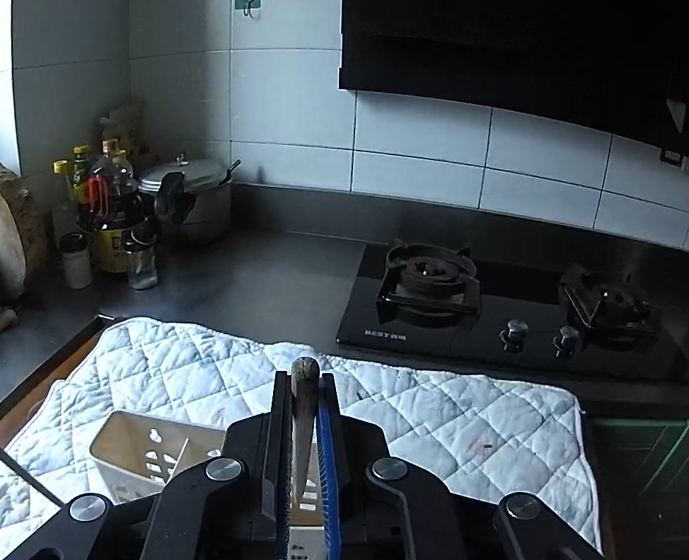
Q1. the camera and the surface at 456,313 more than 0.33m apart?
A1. yep

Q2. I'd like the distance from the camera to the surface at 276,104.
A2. 1.016m

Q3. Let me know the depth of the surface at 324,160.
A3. 1.064m

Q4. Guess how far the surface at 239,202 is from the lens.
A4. 1.109m

